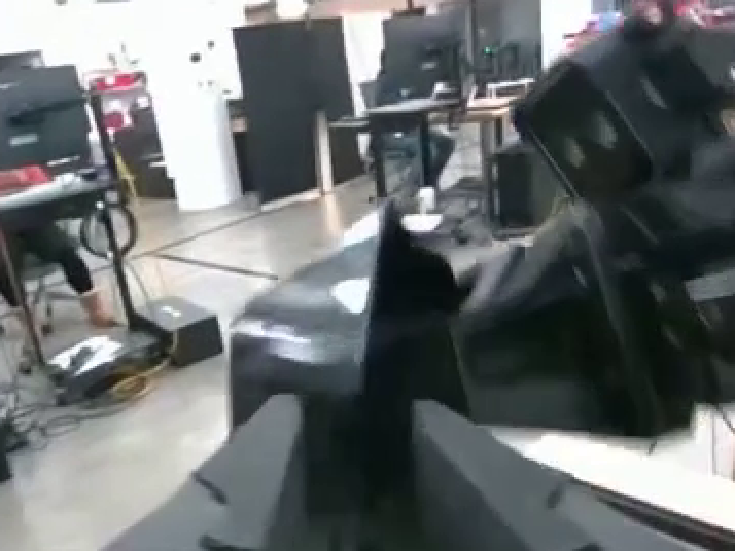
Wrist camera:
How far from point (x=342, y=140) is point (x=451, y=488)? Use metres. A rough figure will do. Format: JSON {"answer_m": 6.0}
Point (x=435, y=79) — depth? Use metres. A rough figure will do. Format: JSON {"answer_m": 4.5}
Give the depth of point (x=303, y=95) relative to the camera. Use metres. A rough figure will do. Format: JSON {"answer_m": 5.7}
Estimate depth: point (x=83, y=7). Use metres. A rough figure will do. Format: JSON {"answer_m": 5.2}
